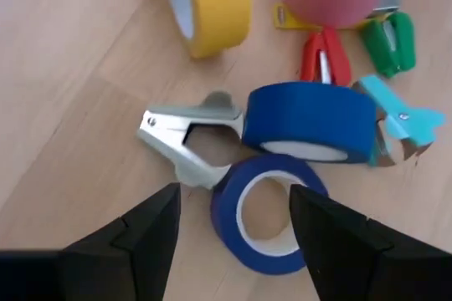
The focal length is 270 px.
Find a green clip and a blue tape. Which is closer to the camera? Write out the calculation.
Green clip: at (387, 36), depth ≈ 17.4 cm
Blue tape: at (310, 119), depth ≈ 11.3 cm
Compare the depths: 11.3 < 17.4
Closer: blue tape
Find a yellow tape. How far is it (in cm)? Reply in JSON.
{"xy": [212, 20], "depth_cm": 12.1}
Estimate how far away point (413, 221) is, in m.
0.18
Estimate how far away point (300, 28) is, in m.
0.18
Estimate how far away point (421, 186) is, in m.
0.18
